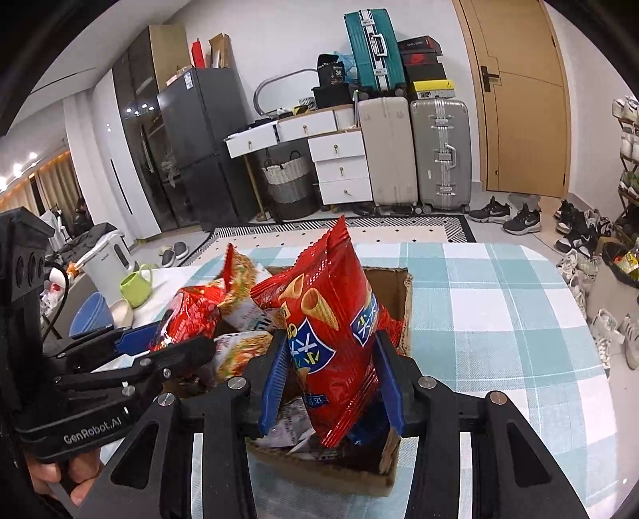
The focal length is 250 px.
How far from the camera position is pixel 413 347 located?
0.881ft

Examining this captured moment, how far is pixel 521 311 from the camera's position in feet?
0.849

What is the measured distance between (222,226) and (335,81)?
169.1 cm

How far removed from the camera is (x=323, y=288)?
0.334 feet

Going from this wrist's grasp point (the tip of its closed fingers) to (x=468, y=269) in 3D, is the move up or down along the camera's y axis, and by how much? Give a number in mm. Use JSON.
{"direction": "up", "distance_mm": 48}

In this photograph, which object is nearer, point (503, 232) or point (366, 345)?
point (366, 345)

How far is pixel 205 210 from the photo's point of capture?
7.202 ft

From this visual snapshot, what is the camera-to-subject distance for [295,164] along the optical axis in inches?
73.78

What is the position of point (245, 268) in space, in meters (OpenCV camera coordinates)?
(-0.080, -0.008, 0.219)

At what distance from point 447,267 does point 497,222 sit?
1.378 m

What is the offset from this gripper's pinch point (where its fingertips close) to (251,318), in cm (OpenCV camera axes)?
(-7.2, 0.1, 7.9)

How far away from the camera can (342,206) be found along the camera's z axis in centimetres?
201.9

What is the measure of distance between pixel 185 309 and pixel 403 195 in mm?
1739

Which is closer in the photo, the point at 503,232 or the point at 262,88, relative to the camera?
the point at 503,232

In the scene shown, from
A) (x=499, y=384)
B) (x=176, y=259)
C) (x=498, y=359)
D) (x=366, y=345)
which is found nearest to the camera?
(x=366, y=345)

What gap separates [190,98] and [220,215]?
120.8 cm

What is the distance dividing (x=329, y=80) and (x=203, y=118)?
1108mm

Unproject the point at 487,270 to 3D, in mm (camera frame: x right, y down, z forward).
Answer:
(253, -10, 339)

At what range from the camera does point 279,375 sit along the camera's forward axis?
0.297 feet

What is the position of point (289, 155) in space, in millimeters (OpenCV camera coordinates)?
(-372, -1090, 1995)

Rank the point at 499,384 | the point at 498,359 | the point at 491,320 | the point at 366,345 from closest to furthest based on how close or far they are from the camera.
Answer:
the point at 366,345
the point at 499,384
the point at 498,359
the point at 491,320

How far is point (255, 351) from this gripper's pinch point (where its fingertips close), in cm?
7.5

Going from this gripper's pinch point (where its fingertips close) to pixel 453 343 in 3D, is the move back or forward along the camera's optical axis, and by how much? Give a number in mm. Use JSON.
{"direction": "forward", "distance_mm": 128}

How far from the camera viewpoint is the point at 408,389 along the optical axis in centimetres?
7.3

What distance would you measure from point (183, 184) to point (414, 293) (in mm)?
2850

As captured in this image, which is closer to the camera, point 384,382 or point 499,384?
point 384,382

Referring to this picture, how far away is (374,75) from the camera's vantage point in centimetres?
122.1
